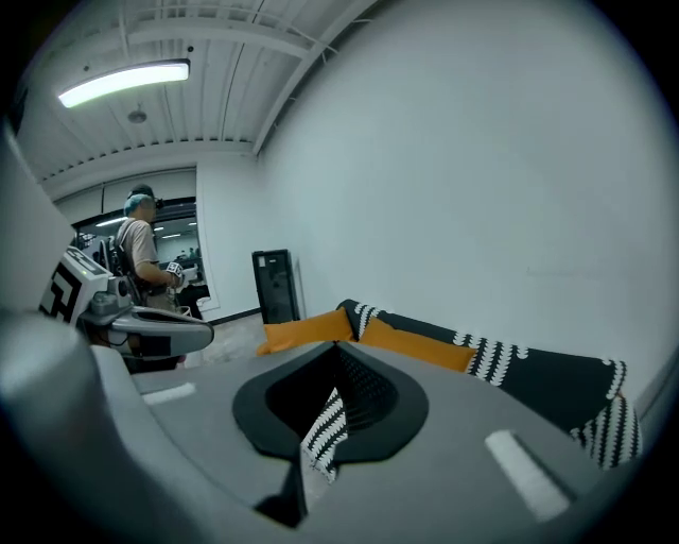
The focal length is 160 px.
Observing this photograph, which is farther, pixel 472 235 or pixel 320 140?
pixel 320 140

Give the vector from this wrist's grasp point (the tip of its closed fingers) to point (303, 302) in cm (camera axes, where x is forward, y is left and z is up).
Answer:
(166.0, 39.2, -31.7)

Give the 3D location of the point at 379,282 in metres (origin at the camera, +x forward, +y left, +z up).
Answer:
(0.920, -0.233, -0.074)

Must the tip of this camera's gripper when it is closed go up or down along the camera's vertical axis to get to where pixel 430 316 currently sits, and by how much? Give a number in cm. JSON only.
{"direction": "down", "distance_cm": 17.1}

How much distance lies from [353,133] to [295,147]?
0.927m

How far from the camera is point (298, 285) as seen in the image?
1789mm

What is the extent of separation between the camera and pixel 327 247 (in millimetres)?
1261

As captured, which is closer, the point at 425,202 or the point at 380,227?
the point at 425,202

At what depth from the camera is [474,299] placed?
535mm

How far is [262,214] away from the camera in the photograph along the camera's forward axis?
244.8 cm

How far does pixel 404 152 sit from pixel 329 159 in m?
0.637

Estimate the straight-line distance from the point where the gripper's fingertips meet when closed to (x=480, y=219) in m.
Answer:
0.700

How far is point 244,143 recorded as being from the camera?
2138 millimetres

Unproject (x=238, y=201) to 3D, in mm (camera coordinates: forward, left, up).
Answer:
(2217, 1621, 1092)

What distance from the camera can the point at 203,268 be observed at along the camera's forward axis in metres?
2.017

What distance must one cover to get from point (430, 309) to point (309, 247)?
3.730 ft

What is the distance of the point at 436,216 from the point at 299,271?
4.619ft

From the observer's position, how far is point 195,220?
1.960m

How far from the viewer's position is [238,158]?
2.128 m

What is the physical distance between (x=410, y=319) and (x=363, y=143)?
1.036m

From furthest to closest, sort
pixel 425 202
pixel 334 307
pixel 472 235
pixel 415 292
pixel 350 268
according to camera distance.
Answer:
pixel 334 307 → pixel 350 268 → pixel 415 292 → pixel 425 202 → pixel 472 235

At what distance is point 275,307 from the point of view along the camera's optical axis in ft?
5.776

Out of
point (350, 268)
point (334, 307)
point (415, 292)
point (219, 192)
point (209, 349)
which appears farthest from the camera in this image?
point (219, 192)

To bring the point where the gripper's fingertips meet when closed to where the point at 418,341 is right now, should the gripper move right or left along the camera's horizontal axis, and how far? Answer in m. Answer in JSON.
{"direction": "right", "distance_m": 0.353}

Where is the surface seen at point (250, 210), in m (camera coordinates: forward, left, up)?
(2.341, 1.438, 0.953)

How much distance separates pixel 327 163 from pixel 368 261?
0.827 m

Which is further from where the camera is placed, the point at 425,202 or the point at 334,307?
the point at 334,307
